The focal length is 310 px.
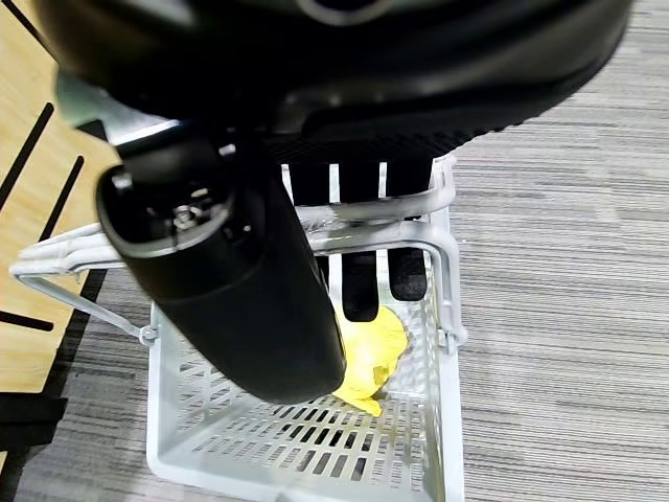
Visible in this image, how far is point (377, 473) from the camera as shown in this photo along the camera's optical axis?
280 mm

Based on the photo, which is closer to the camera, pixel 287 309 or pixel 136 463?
pixel 287 309

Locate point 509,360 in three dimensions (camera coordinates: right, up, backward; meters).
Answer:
(0.321, -0.182, -0.573)

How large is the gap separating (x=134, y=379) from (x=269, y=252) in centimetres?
72.9

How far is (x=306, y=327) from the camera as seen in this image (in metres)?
0.079

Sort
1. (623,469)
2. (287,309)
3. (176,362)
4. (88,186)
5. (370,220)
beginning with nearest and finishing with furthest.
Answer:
(287,309), (370,220), (176,362), (623,469), (88,186)

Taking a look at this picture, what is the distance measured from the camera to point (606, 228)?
2.154ft

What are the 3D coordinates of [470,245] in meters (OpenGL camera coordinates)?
(0.292, 0.032, -0.667)

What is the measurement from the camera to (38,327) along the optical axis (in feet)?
1.820

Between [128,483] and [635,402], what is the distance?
35.37 inches

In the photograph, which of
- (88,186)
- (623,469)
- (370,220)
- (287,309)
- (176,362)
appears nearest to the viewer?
(287,309)

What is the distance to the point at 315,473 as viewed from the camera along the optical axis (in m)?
0.280

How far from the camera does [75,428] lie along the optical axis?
0.604 m

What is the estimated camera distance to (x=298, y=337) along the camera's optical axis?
3.09 inches

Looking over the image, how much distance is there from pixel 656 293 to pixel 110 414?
107.8 centimetres

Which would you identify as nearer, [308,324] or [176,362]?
[308,324]

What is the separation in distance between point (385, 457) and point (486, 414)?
1.111ft

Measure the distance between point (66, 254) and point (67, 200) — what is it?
556 mm

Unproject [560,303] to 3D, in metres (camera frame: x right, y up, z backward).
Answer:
(0.437, -0.084, -0.603)

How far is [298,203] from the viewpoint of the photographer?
0.395 feet

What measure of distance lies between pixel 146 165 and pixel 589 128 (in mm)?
1011

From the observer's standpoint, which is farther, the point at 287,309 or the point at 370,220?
the point at 370,220

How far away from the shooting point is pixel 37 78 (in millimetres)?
527
